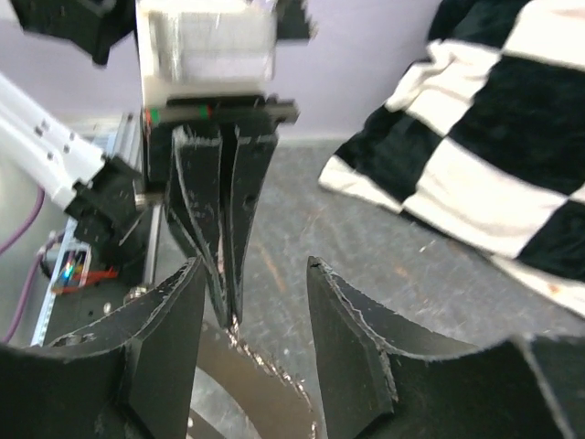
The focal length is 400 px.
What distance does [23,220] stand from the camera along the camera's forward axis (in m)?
0.524

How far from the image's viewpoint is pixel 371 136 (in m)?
0.650

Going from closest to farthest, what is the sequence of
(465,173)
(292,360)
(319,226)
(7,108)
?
(7,108) → (292,360) → (465,173) → (319,226)

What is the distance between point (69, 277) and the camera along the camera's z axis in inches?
18.70

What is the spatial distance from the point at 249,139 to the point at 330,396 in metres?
0.124

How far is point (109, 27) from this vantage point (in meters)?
0.231

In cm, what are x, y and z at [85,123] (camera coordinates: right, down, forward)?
(-37.3, -17.2, 68.1)

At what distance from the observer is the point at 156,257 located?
1.705 ft

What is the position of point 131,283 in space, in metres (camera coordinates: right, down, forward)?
(-0.204, 0.081, 0.483)

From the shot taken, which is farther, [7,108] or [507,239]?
[507,239]

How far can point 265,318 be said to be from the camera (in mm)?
485

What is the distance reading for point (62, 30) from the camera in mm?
233

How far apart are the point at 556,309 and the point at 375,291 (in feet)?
0.792

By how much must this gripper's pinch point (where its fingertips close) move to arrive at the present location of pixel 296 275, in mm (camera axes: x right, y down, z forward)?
(19, 58, 381)

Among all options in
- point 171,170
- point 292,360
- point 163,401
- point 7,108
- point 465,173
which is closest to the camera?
point 163,401

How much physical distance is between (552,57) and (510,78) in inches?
1.67

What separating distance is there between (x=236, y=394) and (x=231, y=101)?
6.65 inches

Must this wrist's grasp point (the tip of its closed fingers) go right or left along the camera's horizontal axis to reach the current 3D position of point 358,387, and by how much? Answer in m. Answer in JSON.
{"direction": "right", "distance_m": 0.026}

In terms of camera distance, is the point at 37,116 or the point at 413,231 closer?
the point at 37,116

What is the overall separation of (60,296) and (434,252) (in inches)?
19.88

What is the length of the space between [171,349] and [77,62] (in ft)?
2.271

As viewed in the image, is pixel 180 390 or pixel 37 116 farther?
pixel 37 116

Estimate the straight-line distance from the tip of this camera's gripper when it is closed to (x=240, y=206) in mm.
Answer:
69

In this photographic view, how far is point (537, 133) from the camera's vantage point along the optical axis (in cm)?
48.4

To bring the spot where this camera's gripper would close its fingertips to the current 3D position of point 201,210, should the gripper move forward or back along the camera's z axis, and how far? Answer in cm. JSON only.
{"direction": "forward", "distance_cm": 5.4}

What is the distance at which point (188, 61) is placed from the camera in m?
0.140

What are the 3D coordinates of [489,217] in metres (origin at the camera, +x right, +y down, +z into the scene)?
(0.259, -0.003, 0.544)
